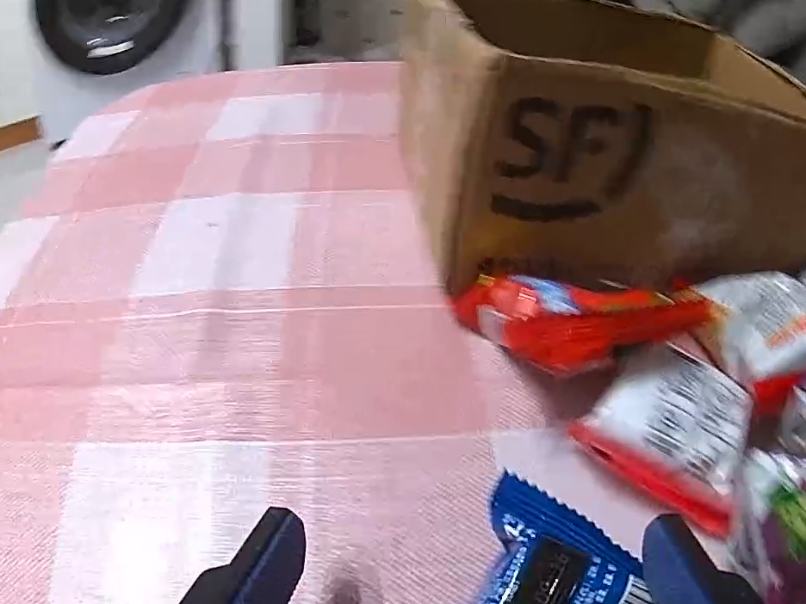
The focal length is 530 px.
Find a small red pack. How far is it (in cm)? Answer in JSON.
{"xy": [561, 327], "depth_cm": 17.2}
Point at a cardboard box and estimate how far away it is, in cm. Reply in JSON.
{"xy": [584, 140], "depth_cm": 17.9}
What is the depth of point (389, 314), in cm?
23.8
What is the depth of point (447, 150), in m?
0.198
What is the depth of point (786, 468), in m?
0.133
